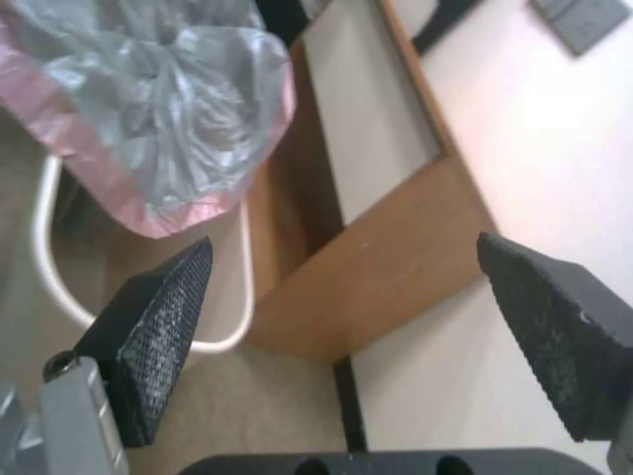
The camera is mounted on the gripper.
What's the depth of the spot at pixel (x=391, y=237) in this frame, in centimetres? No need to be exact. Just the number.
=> 48
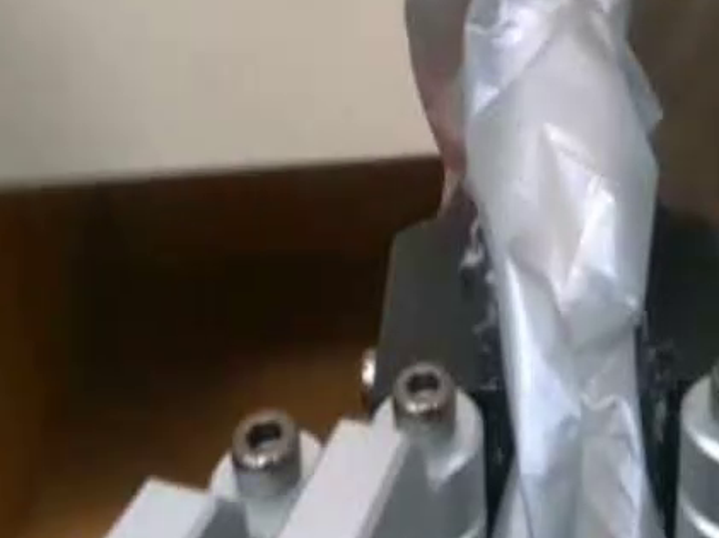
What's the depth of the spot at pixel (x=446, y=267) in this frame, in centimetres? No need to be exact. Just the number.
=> 12
